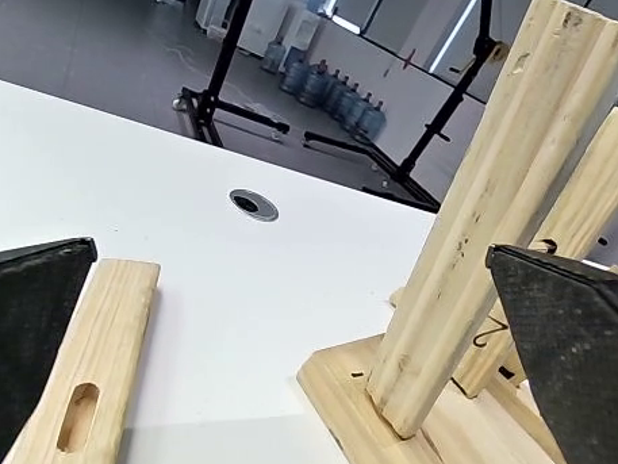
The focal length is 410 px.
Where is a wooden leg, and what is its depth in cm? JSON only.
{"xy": [569, 54], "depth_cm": 13.8}
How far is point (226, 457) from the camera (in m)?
0.207
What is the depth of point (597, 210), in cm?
25.3
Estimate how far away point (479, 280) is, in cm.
17.6
